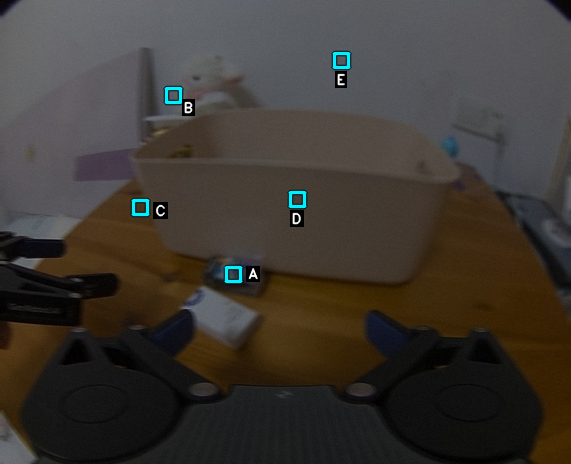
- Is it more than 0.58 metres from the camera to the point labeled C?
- No.
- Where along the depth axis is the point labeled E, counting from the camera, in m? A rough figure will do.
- Approx. 0.48 metres.
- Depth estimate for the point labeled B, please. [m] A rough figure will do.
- Approx. 0.61 metres.
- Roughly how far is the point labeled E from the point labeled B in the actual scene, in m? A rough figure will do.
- Approx. 0.45 metres.
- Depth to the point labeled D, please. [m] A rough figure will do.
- Approx. 0.18 metres.
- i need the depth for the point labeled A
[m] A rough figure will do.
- Approx. 0.23 metres.
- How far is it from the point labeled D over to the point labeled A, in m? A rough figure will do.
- Approx. 0.09 metres.
